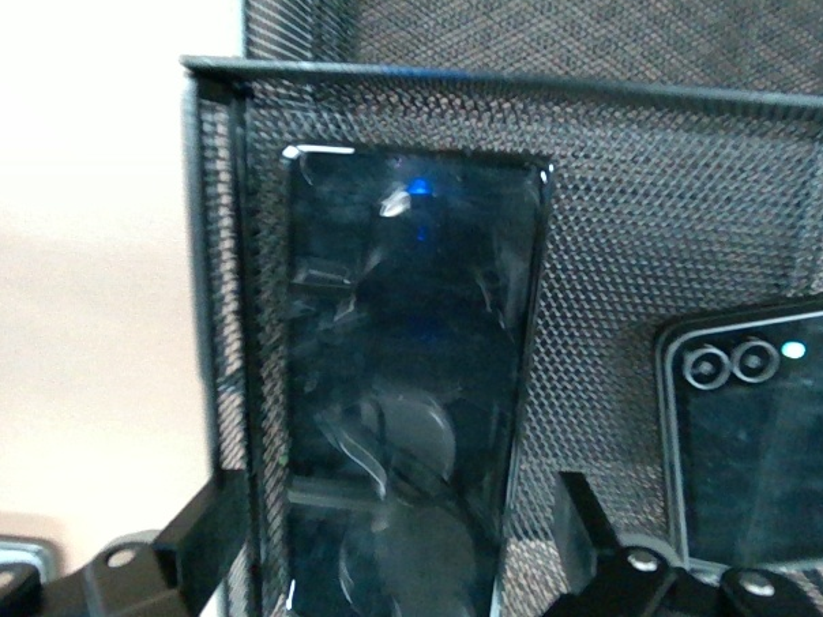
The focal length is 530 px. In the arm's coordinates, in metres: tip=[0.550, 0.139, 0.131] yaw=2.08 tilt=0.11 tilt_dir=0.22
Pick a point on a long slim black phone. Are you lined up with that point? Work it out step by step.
Long slim black phone: pixel (409, 372)
Where the gripper would land: (414, 416)
Gap right in the picture ≈ -0.001 m
Gap up in the picture ≈ 0.019 m
Picture right, in the arm's axes = (cos(yaw), sin(yaw)) = (cos(2.08), sin(2.08)) = (-0.487, 0.873)
Picture up, in the arm's axes = (-sin(yaw), cos(yaw)) = (-0.873, -0.487)
Move = gap right × picture right + gap up × picture up = -0.001 × (-0.487, 0.873) + 0.019 × (-0.873, -0.487) = (-0.016, -0.010) m
New position = tip + move = (0.550, 0.139) + (-0.016, -0.010) = (0.534, 0.129) m
Length of the move = √((-0.016)² + (-0.010)²) = 0.019 m
Lined up (within 0.02 m)? 0.019 < 0.02, so yes
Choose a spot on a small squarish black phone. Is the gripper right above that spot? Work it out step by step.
Small squarish black phone: pixel (777, 440)
Where the gripper would land: (414, 416)
Gap right in the picture ≈ 0.123 m
Gap up in the picture ≈ 0.006 m, ignoring height (the point only appears below the landing spot because of the viewpoint)
Picture right, in the arm's axes = (cos(yaw), sin(yaw)) = (cos(2.08), sin(2.08)) = (-0.487, 0.873)
Picture up, in the arm's axes = (-sin(yaw), cos(yaw)) = (-0.873, -0.487)
Move = gap right × picture right + gap up × picture up = 0.123 × (-0.487, 0.873) + 0.006 × (-0.873, -0.487) = (-0.065, 0.104) m
New position = tip + move = (0.550, 0.139) + (-0.065, 0.104) = (0.485, 0.243) m
Length of the move = √((-0.065)² + 0.104²) = 0.123 m
Lined up (within 0.02 m)? 0.123 ≥ 0.02, so no
